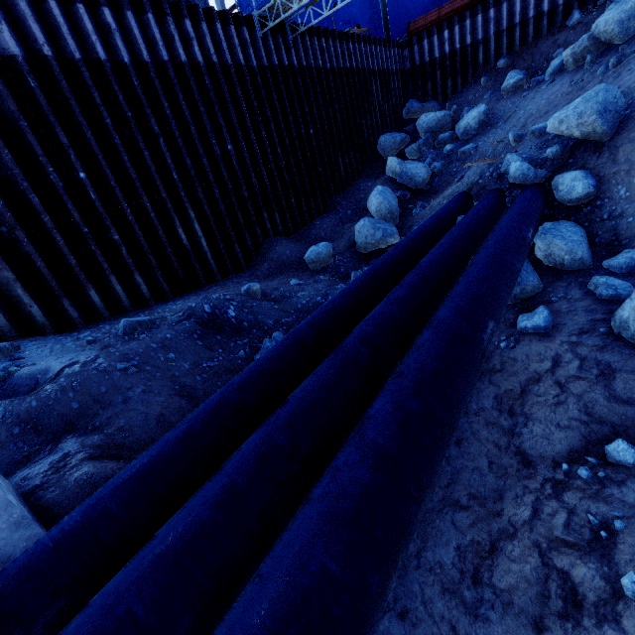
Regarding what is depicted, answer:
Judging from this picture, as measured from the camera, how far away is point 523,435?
3842 millimetres

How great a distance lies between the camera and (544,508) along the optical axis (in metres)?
3.21

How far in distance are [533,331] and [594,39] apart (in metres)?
12.0

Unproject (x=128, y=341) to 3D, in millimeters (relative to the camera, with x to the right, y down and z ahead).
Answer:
(-3153, 406, 5297)

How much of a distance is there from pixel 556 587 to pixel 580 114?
8.74 metres

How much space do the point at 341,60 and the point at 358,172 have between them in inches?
165

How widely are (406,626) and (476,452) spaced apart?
192cm

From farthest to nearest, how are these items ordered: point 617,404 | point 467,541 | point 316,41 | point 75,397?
point 316,41 → point 75,397 → point 617,404 → point 467,541

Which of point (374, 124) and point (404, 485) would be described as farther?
point (374, 124)

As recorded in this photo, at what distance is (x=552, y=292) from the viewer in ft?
18.0

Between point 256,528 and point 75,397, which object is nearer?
point 256,528

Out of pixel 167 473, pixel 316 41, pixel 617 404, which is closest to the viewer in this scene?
pixel 167 473

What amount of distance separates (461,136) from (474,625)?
51.1 feet

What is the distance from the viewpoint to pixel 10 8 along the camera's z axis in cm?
564

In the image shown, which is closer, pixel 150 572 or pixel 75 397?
pixel 150 572

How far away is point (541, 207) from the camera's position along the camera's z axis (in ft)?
21.2

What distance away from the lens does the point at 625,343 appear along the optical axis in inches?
159

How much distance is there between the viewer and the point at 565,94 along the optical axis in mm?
9953

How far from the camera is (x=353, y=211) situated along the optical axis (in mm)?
12422

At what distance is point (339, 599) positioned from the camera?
1.56 metres

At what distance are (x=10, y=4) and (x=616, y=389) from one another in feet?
36.4

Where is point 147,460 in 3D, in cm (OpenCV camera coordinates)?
(-142, 119, 264)

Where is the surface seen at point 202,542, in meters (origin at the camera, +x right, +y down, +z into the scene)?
(-0.70, 1.38, 1.95)
